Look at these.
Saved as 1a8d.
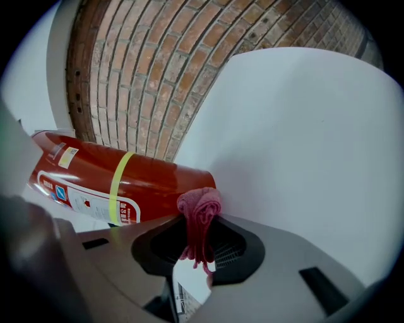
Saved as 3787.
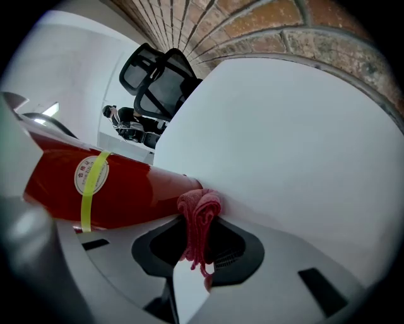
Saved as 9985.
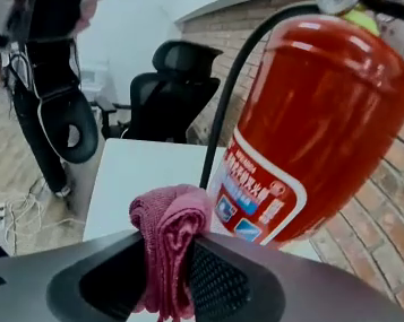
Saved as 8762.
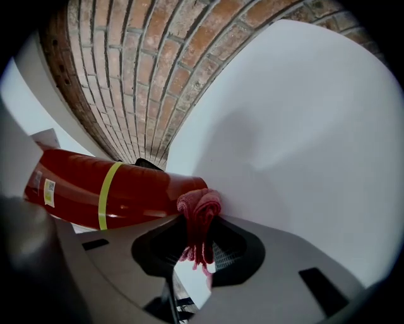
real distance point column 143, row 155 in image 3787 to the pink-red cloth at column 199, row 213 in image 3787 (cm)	341.4
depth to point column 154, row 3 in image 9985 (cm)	165.3
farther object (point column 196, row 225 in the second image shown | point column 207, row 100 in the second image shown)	point column 207, row 100 in the second image shown
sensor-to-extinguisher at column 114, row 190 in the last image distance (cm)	9.2
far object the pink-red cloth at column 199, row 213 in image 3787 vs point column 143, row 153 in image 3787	point column 143, row 153 in image 3787
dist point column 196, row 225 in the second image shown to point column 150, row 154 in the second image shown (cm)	330.0
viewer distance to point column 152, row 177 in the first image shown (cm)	12.5
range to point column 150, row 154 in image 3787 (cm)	293.6
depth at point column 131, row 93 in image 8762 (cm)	28.1
